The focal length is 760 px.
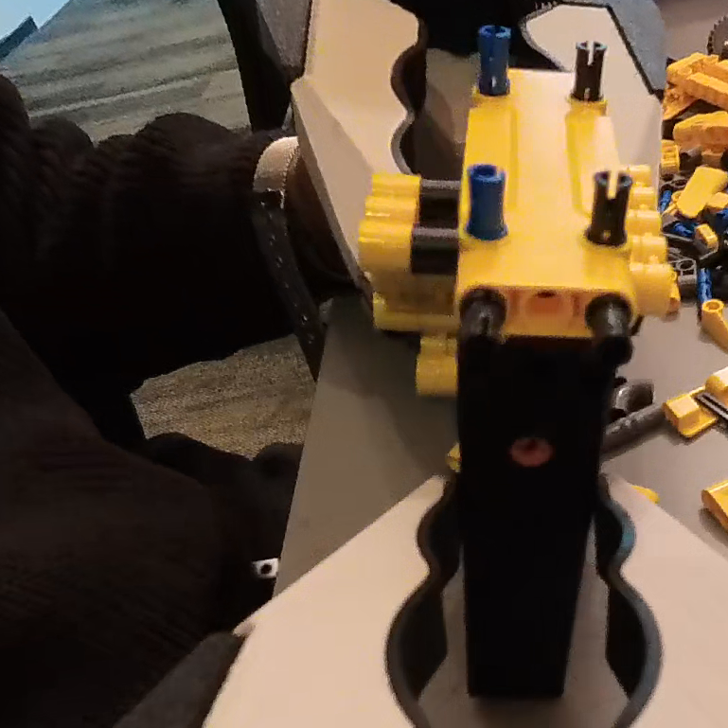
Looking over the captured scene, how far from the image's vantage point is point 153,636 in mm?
265

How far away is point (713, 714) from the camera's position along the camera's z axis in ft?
0.228

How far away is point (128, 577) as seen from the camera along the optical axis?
0.903ft

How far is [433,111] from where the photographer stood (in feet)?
0.764

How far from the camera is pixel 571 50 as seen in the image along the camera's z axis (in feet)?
0.658

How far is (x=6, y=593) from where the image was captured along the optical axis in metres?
0.241
